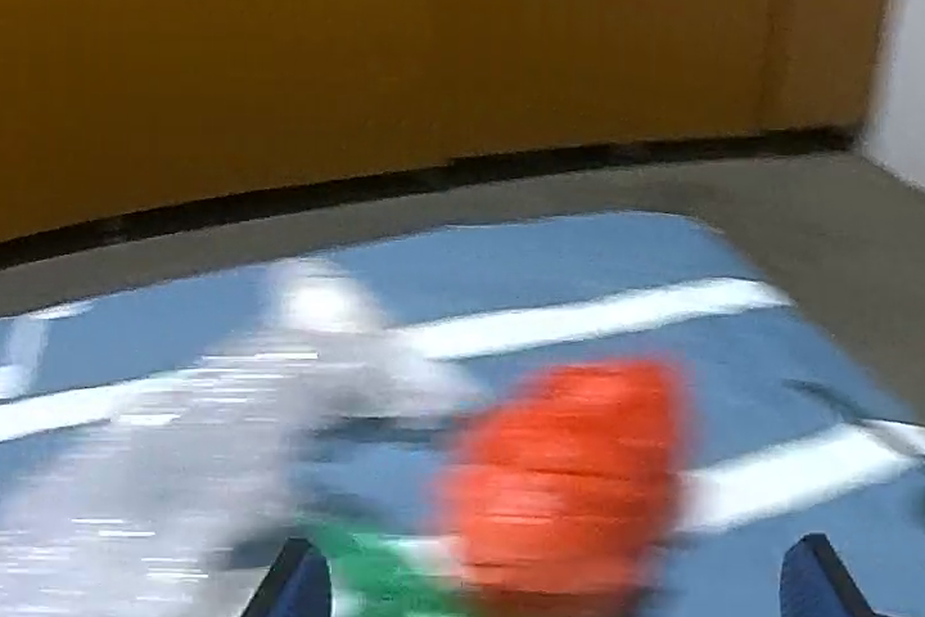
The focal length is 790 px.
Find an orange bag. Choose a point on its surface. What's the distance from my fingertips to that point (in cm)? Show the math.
Where the fingertips would meet: at (558, 562), depth ≈ 13.1 cm
Orange bag: at (559, 494), depth ≈ 22.1 cm
Ahead = object depth - fingertip depth = 22.1 - 13.1 = 9.0 cm
Right of the fingertips ≈ 0.0 cm
Down from the fingertips ≈ 0.4 cm
Straight-line distance = √(ahead² + right² + down²) = √(9.0² + 0.0² + 0.4²) = 9.0 cm
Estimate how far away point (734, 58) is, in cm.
172.8
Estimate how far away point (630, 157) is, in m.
1.876
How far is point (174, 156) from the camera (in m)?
1.409
